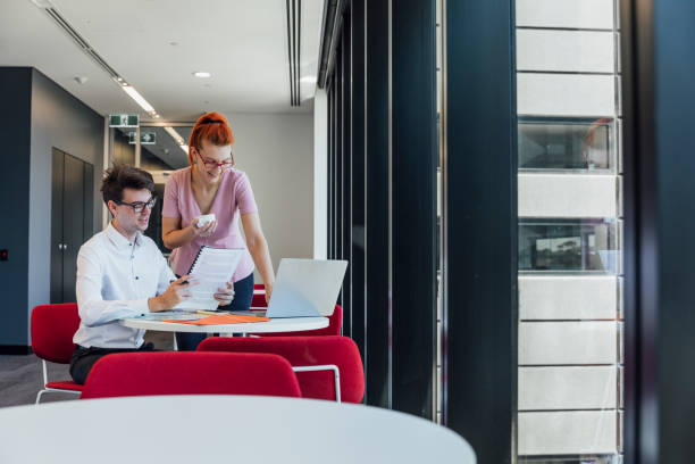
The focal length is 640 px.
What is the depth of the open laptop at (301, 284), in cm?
240.8
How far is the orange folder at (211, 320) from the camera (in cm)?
221.7
